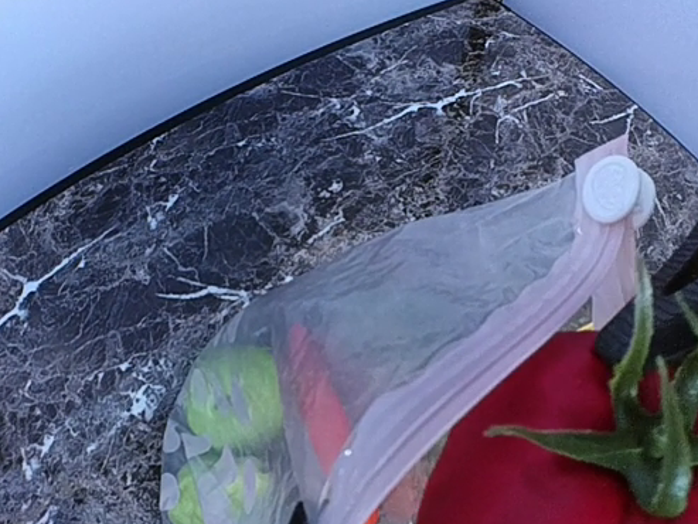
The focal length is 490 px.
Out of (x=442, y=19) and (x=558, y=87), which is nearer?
(x=558, y=87)

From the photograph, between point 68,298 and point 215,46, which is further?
point 215,46

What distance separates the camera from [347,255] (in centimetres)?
42.4

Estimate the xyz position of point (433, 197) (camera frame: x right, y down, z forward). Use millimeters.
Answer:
(83, -63, 468)

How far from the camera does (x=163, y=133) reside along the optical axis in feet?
1.653

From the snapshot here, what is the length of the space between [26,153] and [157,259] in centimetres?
18.8

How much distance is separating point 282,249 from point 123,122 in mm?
237

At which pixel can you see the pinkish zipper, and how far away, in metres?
[493, 346], 0.081 metres

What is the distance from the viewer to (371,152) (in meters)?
0.489

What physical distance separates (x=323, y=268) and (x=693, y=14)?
607mm

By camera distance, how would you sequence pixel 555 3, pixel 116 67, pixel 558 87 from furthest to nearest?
pixel 555 3, pixel 558 87, pixel 116 67

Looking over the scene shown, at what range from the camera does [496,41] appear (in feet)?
2.020

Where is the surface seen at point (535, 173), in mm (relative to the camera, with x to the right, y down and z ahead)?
(204, -95, 497)

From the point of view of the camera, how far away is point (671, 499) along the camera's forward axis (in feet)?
0.163

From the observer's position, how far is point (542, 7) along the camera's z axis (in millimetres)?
687

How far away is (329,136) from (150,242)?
21.1 centimetres

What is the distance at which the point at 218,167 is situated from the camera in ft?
1.522

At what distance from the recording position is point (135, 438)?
333 mm
